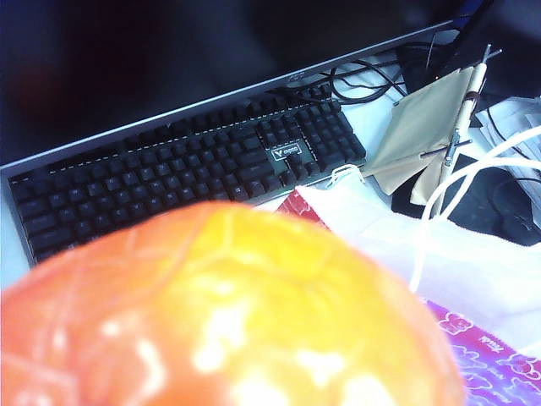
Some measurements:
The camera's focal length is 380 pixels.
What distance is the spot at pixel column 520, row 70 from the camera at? Somewhere near 0.657 metres.
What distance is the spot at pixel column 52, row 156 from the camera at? Somewhere near 0.330 metres.
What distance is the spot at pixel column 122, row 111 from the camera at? Somewhere near 0.336 metres.
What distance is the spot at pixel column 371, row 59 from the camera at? Somewhere near 0.703 metres.
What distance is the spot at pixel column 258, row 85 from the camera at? Somewhere near 0.423 metres.
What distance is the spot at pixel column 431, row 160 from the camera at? Somewhere near 0.494 metres.
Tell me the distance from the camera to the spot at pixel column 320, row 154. Close to 0.533 metres.
